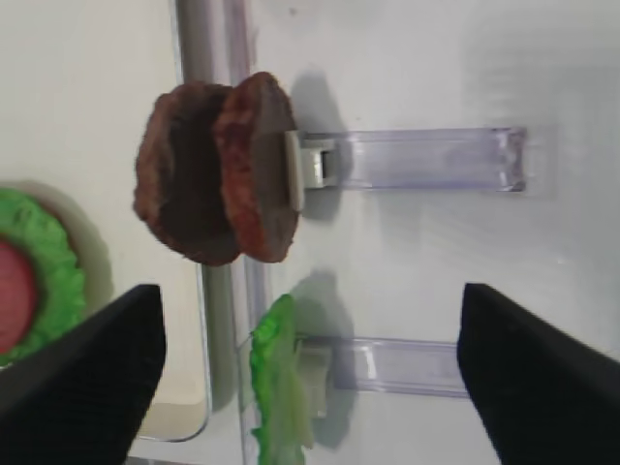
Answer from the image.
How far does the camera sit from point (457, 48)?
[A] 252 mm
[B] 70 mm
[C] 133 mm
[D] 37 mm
A
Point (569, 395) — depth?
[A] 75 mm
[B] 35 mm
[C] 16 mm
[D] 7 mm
A
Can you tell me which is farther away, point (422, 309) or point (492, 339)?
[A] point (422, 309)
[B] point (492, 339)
A
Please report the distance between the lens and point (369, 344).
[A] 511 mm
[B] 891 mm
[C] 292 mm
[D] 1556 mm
C
